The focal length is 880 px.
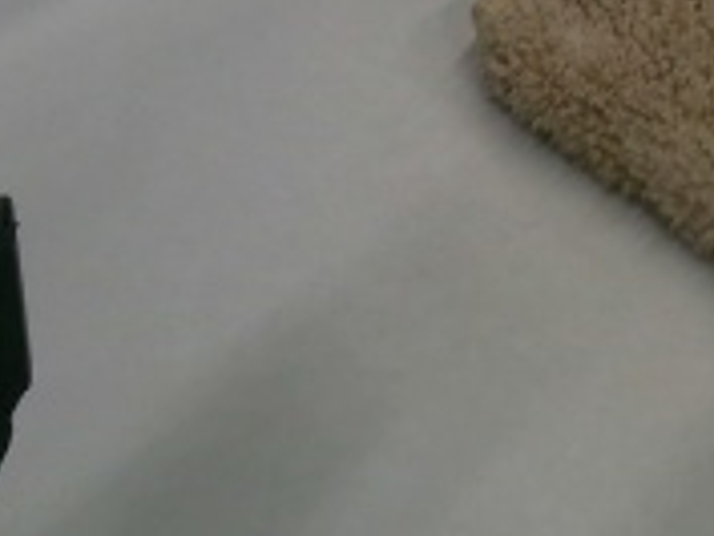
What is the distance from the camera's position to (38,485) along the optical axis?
0.469ft

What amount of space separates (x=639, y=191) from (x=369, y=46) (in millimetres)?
66

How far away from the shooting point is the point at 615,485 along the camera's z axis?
15.5cm

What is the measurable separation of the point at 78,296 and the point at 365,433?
0.057m

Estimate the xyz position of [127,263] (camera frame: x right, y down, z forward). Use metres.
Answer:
(-0.043, -0.001, 0.163)

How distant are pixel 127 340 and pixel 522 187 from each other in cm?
8.5

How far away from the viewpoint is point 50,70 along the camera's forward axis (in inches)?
7.12

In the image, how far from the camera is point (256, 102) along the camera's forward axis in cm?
18.4

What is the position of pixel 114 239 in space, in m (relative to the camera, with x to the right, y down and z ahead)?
(-0.046, -0.005, 0.165)

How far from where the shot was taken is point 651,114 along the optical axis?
17.5 cm

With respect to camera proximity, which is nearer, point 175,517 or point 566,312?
point 175,517

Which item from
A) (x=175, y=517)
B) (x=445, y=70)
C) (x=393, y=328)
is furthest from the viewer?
(x=445, y=70)

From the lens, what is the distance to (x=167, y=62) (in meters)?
0.186

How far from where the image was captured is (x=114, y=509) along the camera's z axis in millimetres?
143

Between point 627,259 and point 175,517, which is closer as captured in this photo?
point 175,517

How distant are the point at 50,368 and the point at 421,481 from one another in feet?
0.218

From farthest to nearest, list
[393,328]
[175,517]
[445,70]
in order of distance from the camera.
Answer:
[445,70] → [393,328] → [175,517]

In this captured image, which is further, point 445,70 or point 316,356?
point 445,70

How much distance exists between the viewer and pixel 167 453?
5.82 inches

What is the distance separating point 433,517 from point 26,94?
0.380ft

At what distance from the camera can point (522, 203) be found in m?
0.180

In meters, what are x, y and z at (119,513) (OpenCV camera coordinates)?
(-0.038, 0.039, 0.142)

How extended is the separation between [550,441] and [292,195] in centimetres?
6.6
